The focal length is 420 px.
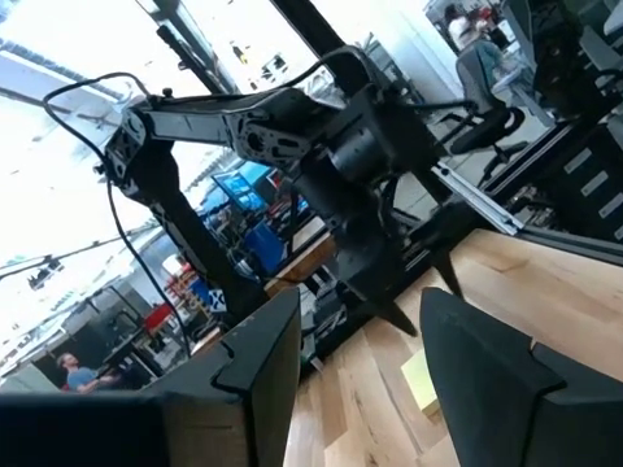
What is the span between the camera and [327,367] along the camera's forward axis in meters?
0.611

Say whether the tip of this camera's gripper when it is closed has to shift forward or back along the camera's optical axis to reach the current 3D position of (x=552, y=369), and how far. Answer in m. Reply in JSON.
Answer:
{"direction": "back", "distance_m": 0.046}

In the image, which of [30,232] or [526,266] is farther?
[30,232]

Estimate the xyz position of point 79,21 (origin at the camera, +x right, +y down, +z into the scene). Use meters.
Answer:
(-1.558, -1.429, 2.889)

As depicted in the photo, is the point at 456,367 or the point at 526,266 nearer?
the point at 456,367

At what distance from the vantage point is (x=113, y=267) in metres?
5.072

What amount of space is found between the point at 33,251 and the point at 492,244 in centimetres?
531.2

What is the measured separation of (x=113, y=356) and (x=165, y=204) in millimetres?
4979

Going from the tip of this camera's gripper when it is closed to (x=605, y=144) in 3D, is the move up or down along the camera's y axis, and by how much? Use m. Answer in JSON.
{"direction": "up", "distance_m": 0.151}

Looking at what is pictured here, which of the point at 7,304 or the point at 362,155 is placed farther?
the point at 7,304

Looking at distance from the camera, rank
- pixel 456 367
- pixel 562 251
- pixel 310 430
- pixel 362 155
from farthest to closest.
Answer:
pixel 310 430 > pixel 562 251 > pixel 362 155 > pixel 456 367

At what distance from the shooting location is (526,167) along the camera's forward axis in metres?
0.611

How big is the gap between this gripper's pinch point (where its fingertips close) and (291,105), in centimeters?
30.9

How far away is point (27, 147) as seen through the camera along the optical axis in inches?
153.91

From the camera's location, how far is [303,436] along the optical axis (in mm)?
498

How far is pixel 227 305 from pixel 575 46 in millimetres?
618

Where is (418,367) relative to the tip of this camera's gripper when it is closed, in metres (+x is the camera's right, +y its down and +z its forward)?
(0.096, 0.120, 0.322)

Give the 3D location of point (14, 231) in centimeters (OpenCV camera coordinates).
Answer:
(-308.5, -1.9, 448.3)

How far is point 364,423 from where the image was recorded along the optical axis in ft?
1.398

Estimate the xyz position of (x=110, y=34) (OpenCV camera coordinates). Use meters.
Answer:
(-1.503, -1.496, 3.213)

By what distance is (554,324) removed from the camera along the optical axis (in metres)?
0.337

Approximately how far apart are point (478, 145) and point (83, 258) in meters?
4.378

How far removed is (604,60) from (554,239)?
2021mm

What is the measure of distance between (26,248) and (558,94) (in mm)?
5287

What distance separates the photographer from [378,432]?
1.299 ft

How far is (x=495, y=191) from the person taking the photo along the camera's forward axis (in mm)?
626

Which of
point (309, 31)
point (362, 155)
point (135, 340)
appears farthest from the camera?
point (135, 340)
